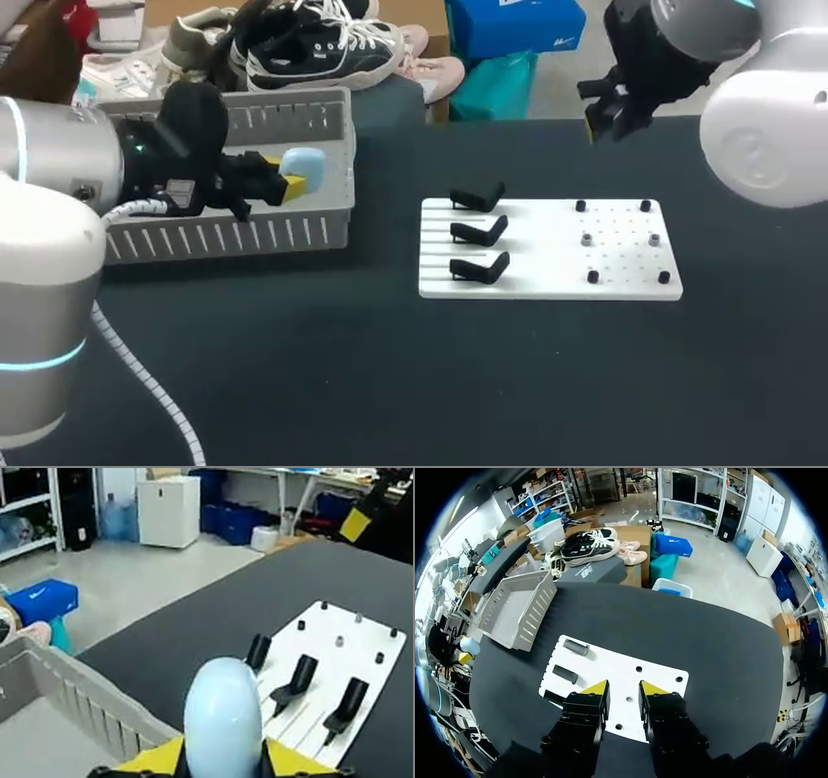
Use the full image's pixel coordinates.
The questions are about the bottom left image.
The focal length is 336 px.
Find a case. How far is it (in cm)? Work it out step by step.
Position in the image: (223, 729)
Opposite edges: (185, 740), (263, 736)
Size in pixels = √((263 − 185)² + (740 − 736)²) = 78 px
Actual size ≈ 2.3 cm
Distance = focal length × actual size / size in pixels = 336 × 2.3 / 78 = 9.9 cm
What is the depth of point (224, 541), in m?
3.20
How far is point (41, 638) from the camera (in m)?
0.77
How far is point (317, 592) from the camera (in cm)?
59.3
